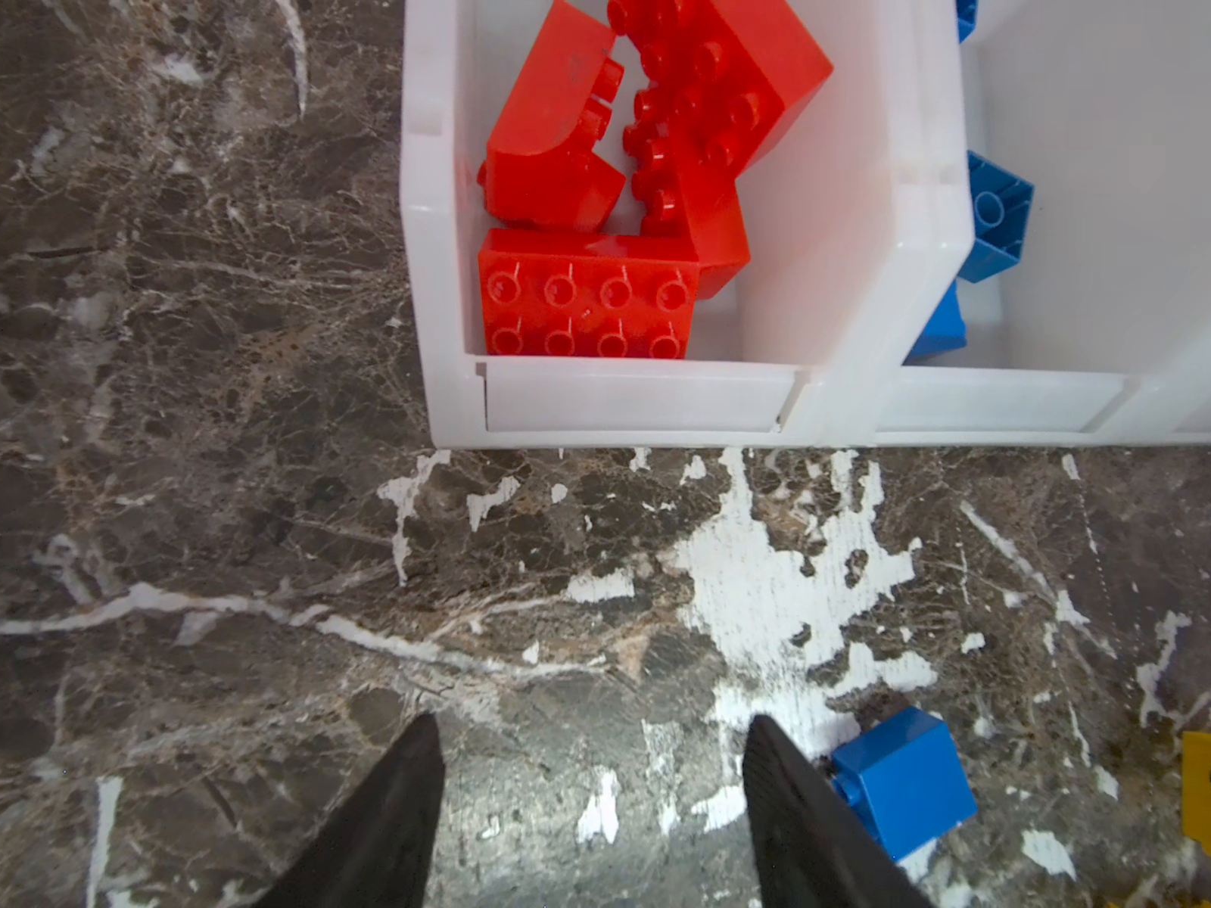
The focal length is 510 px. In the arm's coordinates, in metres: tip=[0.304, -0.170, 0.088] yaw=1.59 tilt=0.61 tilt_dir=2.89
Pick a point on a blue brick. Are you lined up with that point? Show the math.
Blue brick: at (904, 786)
Where the gripper would land if it went straight down: (541, 644)
Error right in the image ≈ 0.124 m
Error up in the image ≈ -0.047 m
Image right, in the arm's axes = (cos(yaw), sin(yaw)) = (cos(1.59), sin(1.59)) = (-0.019, 1.000)
Image up, in the arm's axes = (-sin(yaw), cos(yaw)) = (-1.000, -0.019)
Move = error right × image right + error up × image up = 0.124 × (-0.019, 1.000) + (-0.047) × (-1.000, -0.019) = (0.045, 0.125) m
Goal = tip + move = (0.304, -0.170) + (0.045, 0.125) = (0.349, -0.045) m
Distance to move = √(0.045² + 0.125²) = 0.133 m
Lined up (within 0.02 m)? 0.133 ≥ 0.02, so no
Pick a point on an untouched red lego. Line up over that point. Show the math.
Untouched red lego: at (737, 67)
Where the gripper would land if it went straight down: (541, 644)
Error right in the image ≈ 0.045 m
Error up in the image ≈ 0.150 m
Image right, in the arm's axes = (cos(yaw), sin(yaw)) = (cos(1.59), sin(1.59)) = (-0.019, 1.000)
Image up, in the arm's axes = (-sin(yaw), cos(yaw)) = (-1.000, -0.019)
Move = error right × image right + error up × image up = 0.045 × (-0.019, 1.000) + 0.150 × (-1.000, -0.019) = (-0.151, 0.042) m
Goal = tip + move = (0.304, -0.170) + (-0.151, 0.042) = (0.153, -0.128) m
Distance to move = √((-0.151)² + 0.042²) = 0.157 m
Already lined up (within 0.02 m)? 0.157 ≥ 0.02, so no
